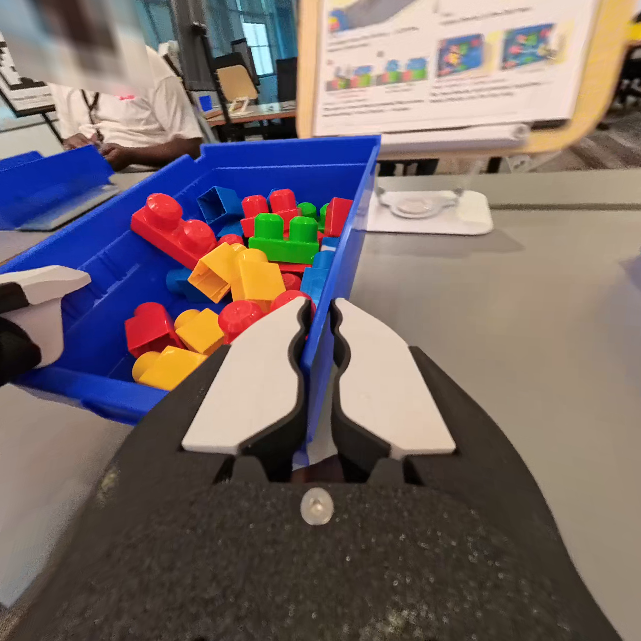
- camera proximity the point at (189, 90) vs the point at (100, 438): The point at (100, 438)
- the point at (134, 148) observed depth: 998 mm
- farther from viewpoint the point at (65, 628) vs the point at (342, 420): The point at (342, 420)
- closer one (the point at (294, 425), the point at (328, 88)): The point at (294, 425)
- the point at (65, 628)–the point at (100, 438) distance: 257 mm
